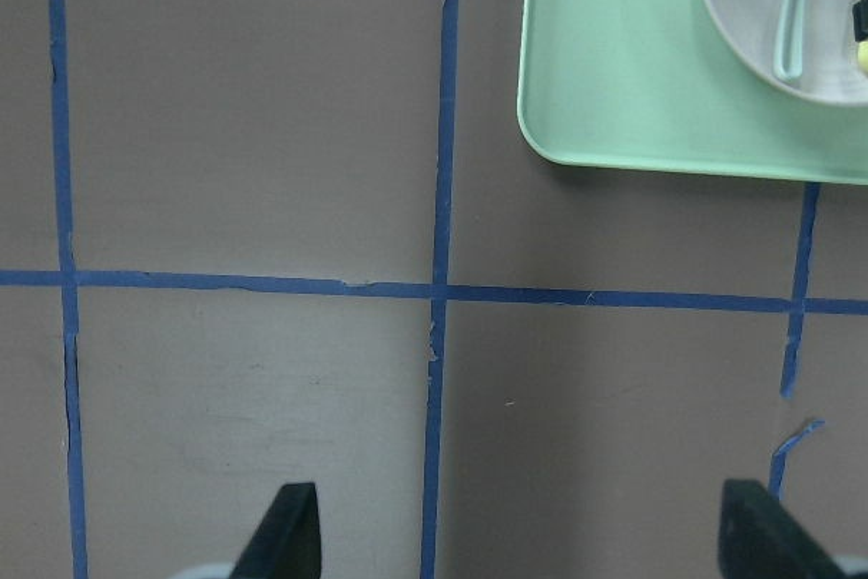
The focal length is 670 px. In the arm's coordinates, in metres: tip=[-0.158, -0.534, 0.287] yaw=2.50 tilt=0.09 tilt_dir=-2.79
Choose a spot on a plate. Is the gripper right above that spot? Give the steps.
Plate: at (832, 80)
Where the gripper would land: (475, 340)
Gap right in the picture ≈ 0.229 m
Gap up in the picture ≈ 0.162 m
Picture right, in the arm's axes = (cos(yaw), sin(yaw)) = (cos(2.50), sin(2.50)) = (-0.801, 0.598)
Picture up, in the arm's axes = (-sin(yaw), cos(yaw)) = (-0.598, -0.801)
Move = gap right · picture right + gap up · picture up = 0.229 · (-0.801, 0.598) + 0.162 · (-0.598, -0.801) = (-0.280, 0.007) m
New position = tip + move = (-0.158, -0.534) + (-0.280, 0.007) = (-0.438, -0.527) m
Length of the move = √((-0.280)² + 0.007²) = 0.280 m
Lined up (within 0.02 m)? 0.280 ≥ 0.02, so no
